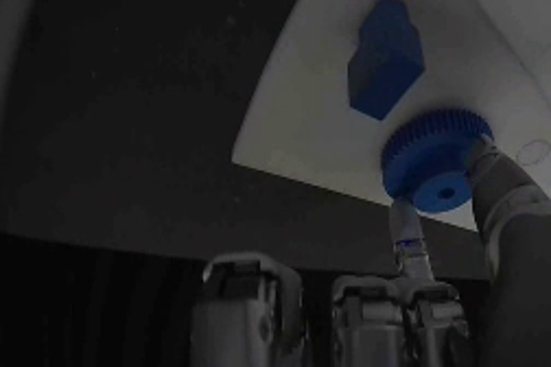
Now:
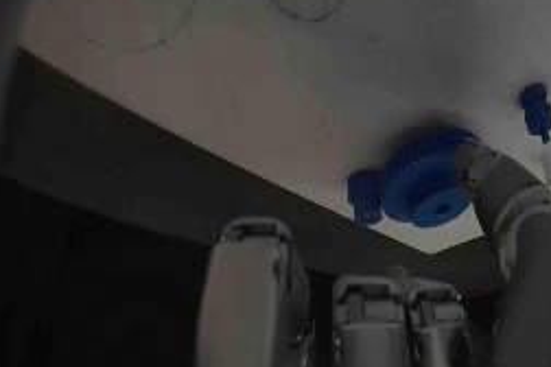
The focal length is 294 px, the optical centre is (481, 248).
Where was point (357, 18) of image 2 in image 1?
[548, 158]
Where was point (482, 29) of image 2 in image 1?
out of view
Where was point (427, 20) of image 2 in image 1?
out of view
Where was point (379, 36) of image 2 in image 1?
out of view
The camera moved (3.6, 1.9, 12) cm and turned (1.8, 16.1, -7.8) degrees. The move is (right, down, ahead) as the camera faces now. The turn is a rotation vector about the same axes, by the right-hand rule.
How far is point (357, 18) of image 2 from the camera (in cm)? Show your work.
In image 1: (548, 158)
Lens distortion: too large to triangulate
Estimated depth ≈ 7.8 cm
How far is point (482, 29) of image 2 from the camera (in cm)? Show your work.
In image 1: out of view, so can't triangulate
Estimated depth ≈ 9.5 cm
